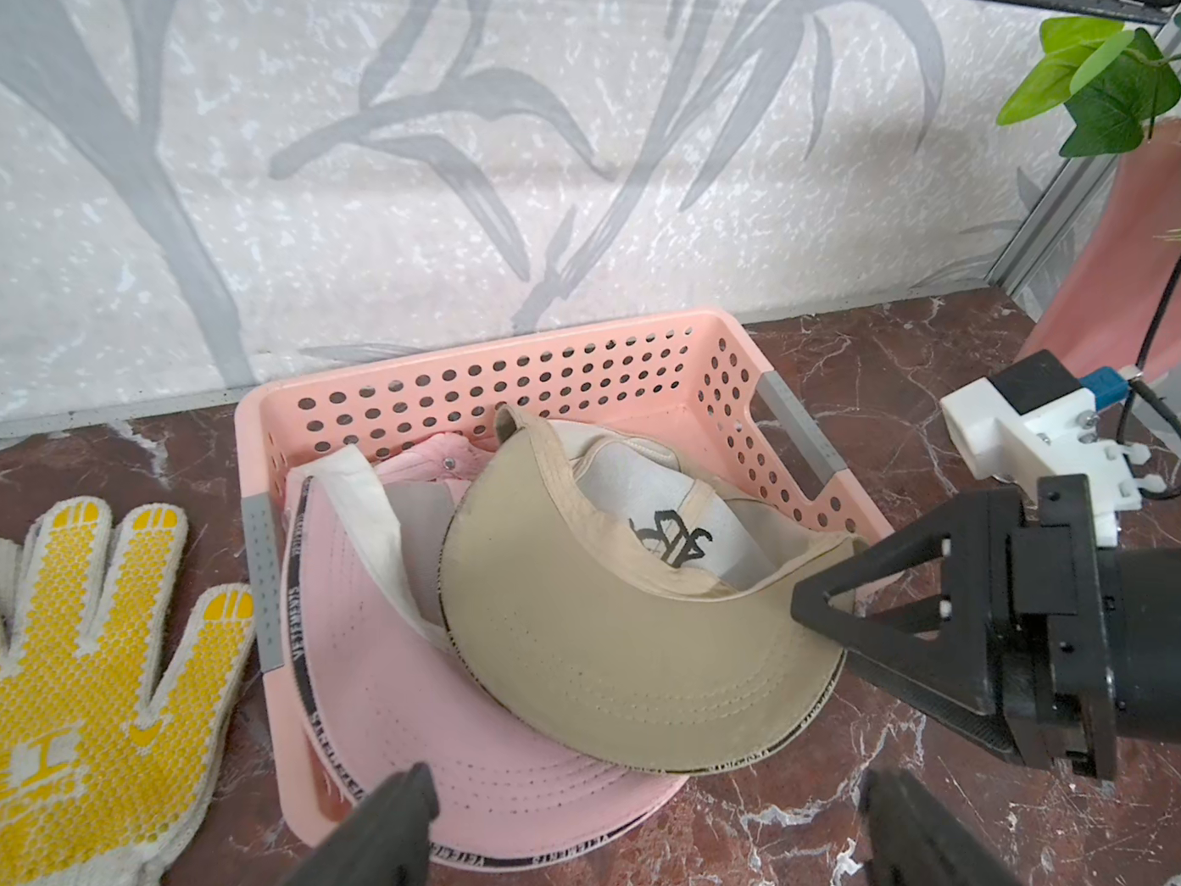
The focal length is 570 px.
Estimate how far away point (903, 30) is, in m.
0.432
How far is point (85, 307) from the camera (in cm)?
33.2
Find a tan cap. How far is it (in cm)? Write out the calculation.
Position in the image: (664, 667)
Edge pixels: (450, 526), (830, 693)
Apparent size = sqrt((830 - 450)**2 + (693 - 526)**2) = 415 px
Actual size ~ 15.9 cm
Depth = focal length * actual size / apparent size = 570 * 15.9 / 415 = 21.8 cm
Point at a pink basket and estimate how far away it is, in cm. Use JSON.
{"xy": [664, 378], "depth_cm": 41.8}
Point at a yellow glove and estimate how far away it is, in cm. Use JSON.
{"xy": [25, 763], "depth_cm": 23.8}
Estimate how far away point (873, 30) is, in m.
0.422
